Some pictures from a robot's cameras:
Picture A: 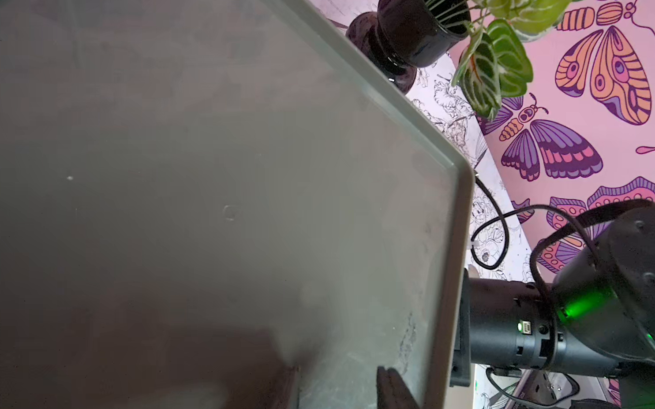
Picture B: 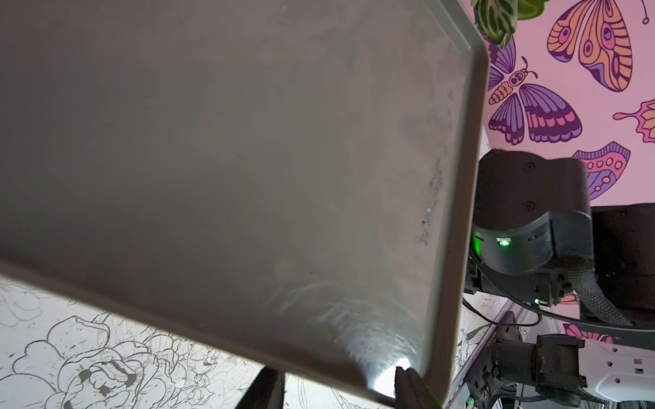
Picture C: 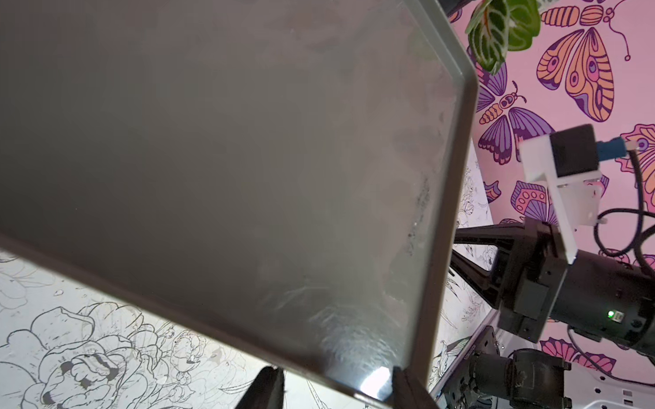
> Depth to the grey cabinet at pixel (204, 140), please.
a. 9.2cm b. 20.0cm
a
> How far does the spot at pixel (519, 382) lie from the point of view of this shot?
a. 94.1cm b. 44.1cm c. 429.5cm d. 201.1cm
b
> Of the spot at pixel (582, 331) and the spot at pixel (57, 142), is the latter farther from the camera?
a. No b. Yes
a
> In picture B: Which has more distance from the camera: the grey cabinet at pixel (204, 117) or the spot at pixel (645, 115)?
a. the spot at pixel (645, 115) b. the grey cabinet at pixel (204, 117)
a
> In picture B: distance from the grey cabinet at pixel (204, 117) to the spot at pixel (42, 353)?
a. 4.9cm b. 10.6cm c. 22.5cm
c
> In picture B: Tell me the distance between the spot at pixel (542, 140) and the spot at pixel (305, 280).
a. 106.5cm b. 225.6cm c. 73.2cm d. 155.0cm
c
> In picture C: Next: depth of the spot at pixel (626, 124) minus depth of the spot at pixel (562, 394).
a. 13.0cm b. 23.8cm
a
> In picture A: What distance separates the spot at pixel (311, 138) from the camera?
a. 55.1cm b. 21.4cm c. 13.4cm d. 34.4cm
c
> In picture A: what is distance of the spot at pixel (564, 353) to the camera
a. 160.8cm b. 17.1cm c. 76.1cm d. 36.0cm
b
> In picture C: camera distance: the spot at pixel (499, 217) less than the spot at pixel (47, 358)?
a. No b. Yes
a
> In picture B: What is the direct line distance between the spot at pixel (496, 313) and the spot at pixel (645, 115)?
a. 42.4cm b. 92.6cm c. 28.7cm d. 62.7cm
a
